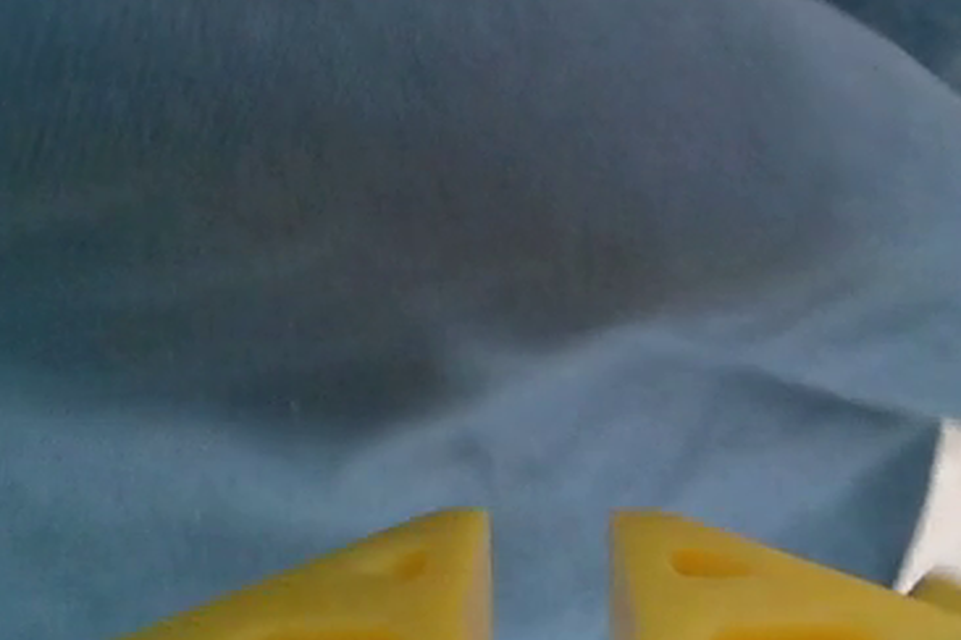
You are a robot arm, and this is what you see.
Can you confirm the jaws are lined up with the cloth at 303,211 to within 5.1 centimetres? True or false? true
